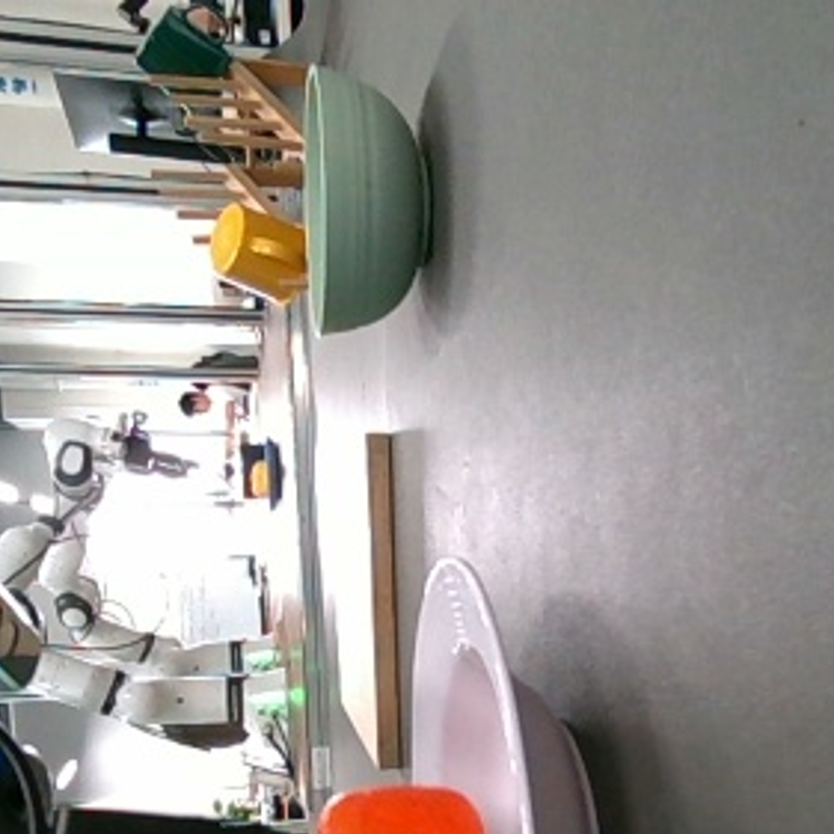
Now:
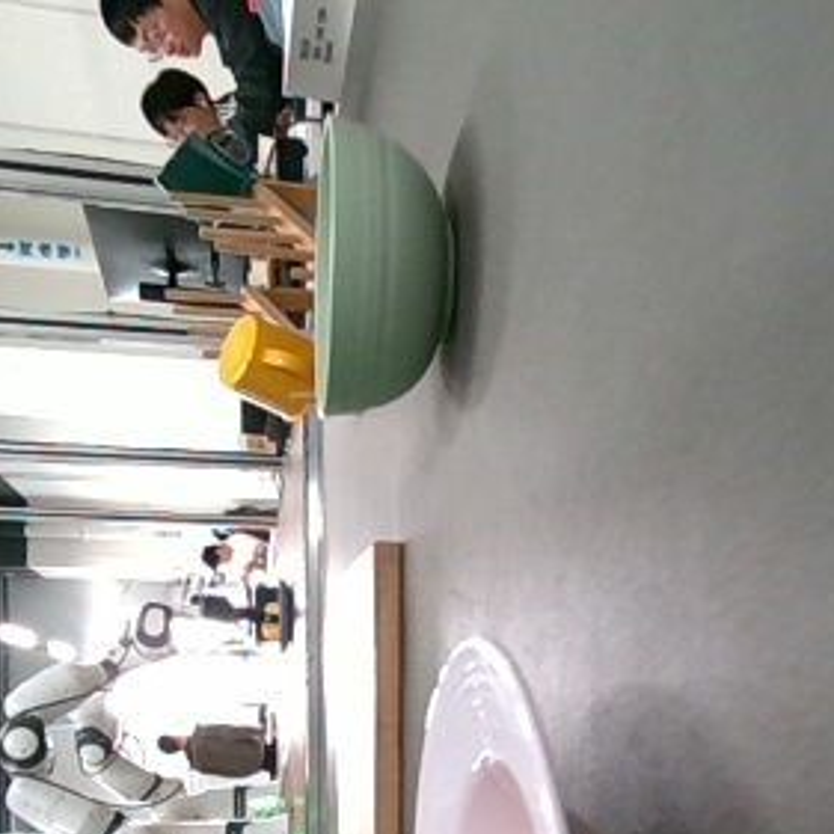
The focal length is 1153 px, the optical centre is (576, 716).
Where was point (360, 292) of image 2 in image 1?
[349, 230]
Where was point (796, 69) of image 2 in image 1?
[660, 184]
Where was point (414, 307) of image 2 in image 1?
[396, 241]
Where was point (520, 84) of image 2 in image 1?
[481, 69]
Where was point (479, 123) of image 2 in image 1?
[448, 81]
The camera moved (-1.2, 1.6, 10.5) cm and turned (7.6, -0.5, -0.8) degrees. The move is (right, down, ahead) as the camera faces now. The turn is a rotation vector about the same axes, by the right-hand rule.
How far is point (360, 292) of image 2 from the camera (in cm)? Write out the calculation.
In image 1: (349, 230)
Lens distortion: small
With the camera's turn undone = (349, 230) rotated by (-7.6, 0.5, 0.8) degrees = (375, 399)
Disparity in y = 399 - 292 = 107 px
Pixels from centre = 399 - 716 = -317 px
Depth = (focal length * move down - pixels from centre * move ahead) / disparity = (1153 * 1.6 - (-317) * 10.5) / 107 = (1844.8 - (-3328.5)) / 107 = 5173.3 / 107 = 48.3 cm
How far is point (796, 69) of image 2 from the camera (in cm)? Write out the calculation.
In image 1: (660, 184)
Lens distortion: small
With the camera's turn undone = (660, 184) rotated by (-7.6, 0.5, 0.8) degrees = (672, 361)
Disparity in y = 361 - 69 = 292 px
Pixels from centre = 361 - 716 = -355 px
Depth = (focal length * move down - pixels from centre * move ahead) / disparity = (1153 * 1.6 - (-355) * 10.5) / 292 = (1844.8 - (-3727.5)) / 292 = 5572.3 / 292 = 19.1 cm
